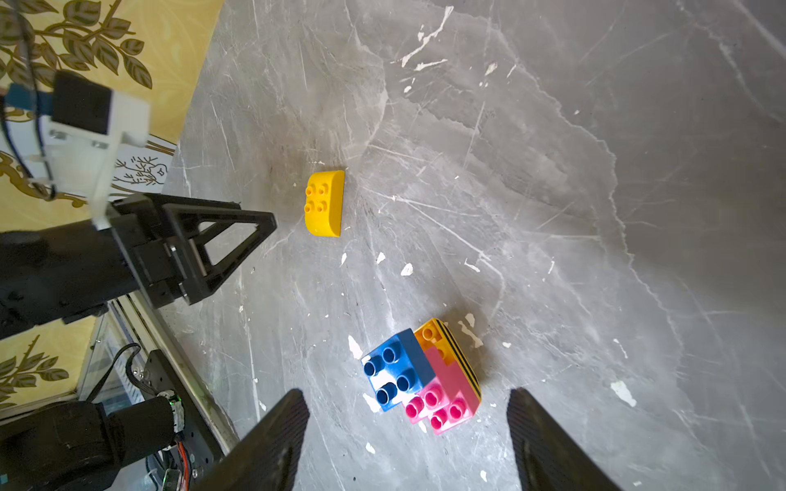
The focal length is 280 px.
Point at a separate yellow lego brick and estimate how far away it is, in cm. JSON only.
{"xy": [326, 183], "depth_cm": 26.9}
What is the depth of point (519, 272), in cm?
20.4
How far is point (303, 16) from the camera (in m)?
0.325
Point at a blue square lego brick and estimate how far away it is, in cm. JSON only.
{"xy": [397, 369], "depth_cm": 16.0}
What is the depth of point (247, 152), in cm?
35.9
